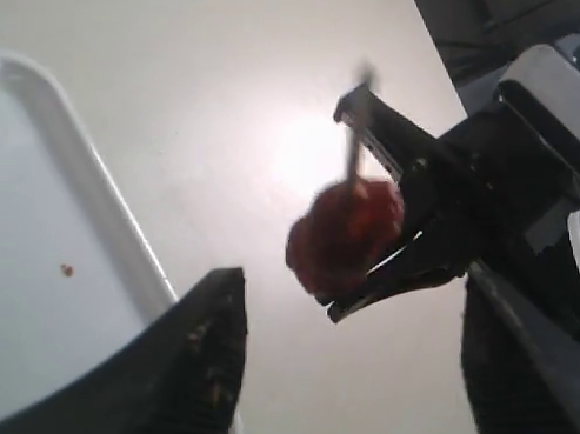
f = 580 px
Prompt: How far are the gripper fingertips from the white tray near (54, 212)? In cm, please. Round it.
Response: 24 centimeters.

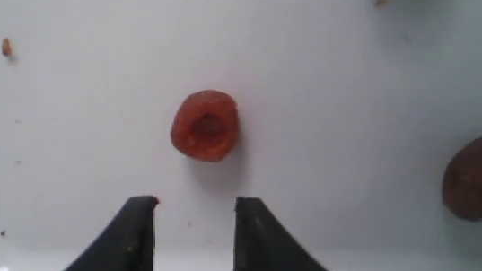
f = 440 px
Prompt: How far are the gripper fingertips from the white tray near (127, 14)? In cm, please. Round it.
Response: 9 centimeters.

